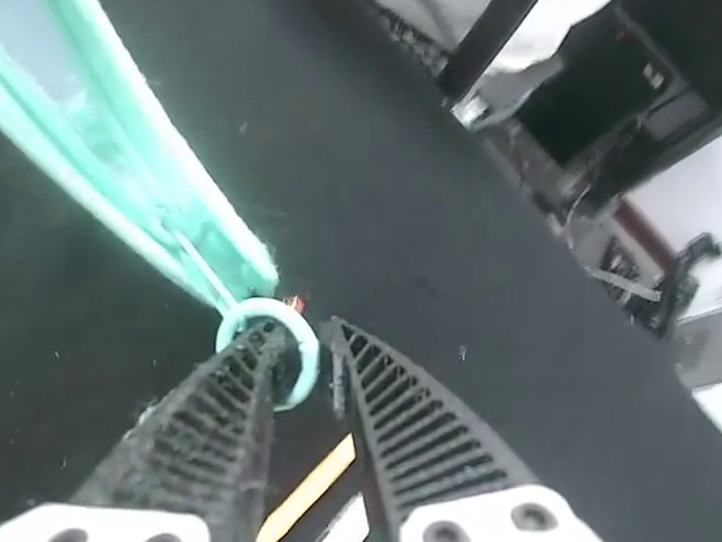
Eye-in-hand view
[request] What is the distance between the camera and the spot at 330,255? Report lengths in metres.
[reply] 0.381 m
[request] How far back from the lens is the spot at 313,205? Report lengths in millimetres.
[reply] 393 mm
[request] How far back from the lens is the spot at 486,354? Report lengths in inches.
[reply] 15.7 in
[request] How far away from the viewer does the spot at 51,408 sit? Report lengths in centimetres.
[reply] 27.9 cm
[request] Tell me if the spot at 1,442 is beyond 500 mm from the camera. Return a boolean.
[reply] false
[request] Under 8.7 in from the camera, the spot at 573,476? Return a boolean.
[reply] false
